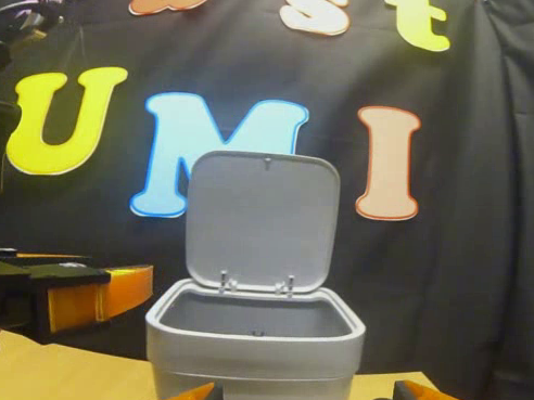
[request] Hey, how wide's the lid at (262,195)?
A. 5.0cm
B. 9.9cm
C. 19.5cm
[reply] C. 19.5cm
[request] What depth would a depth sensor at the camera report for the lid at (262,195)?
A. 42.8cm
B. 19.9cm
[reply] A. 42.8cm
